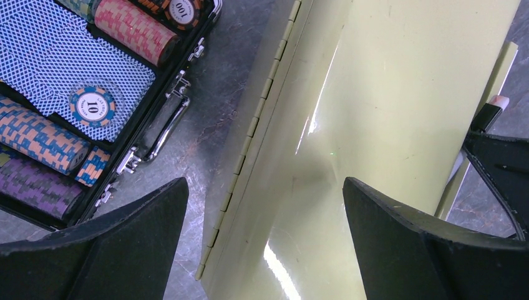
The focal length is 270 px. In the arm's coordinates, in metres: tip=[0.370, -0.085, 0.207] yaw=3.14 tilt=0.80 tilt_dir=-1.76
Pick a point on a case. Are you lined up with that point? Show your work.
Case: pixel (169, 84)
Where the gripper would land if lowered vertically: (265, 184)
Error right in the image: about -0.072 m
Error up in the image: about 0.075 m
Image right, in the arm's axes = (cos(yaw), sin(yaw)) = (cos(3.14), sin(3.14)) = (-1.000, 0.002)
Image up, in the arm's axes = (-sin(yaw), cos(yaw)) = (-0.002, -1.000)
Move = error right * image right + error up * image up = -0.072 * (-1.000, 0.002) + 0.075 * (-0.002, -1.000) = (0.072, -0.075) m
Target = tip + move = (0.370, -0.085) + (0.072, -0.075) = (0.442, -0.160) m
Length of the move = sqrt(0.072^2 + (-0.075)^2) = 0.104 m
Lined up (within 0.02 m)? 0.104 >= 0.02, so no
